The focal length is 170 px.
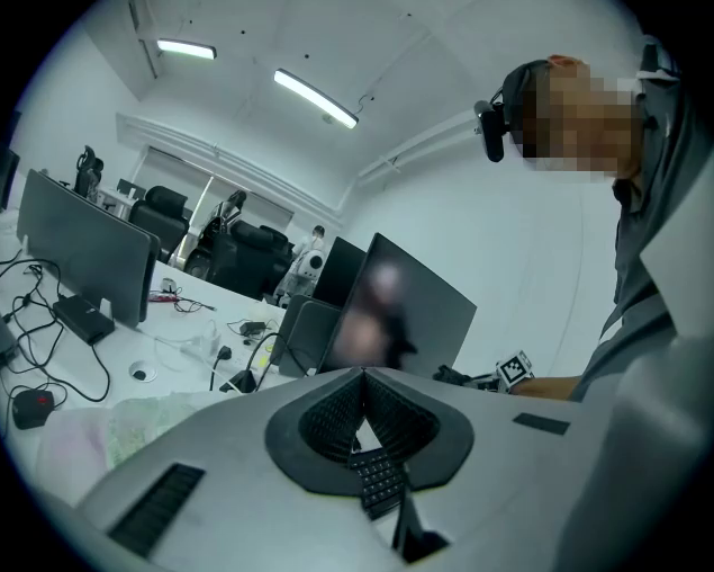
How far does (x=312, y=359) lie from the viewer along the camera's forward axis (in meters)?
0.456

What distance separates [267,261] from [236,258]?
9.78 inches

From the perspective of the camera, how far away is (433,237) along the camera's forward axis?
150.7cm

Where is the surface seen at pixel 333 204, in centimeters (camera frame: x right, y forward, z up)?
(-43.4, 291.5, 149.6)

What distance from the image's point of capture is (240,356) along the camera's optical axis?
0.398 m

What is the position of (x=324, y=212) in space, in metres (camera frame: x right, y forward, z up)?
(-0.605, 2.968, 1.367)

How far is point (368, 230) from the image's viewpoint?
8.464 feet

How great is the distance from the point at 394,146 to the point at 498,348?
2.777m

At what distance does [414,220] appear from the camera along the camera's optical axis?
1.817 metres

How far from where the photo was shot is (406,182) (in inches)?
88.00

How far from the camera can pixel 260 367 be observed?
1.304 feet

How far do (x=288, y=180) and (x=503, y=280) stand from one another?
10.135 feet

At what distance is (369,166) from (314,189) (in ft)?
3.373

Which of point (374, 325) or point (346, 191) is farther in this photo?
point (346, 191)

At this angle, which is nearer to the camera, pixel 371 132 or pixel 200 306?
pixel 200 306

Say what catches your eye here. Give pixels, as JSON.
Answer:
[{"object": "keyboard", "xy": [380, 476]}]

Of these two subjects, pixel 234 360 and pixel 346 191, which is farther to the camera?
pixel 346 191

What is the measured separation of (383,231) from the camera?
2.224 metres
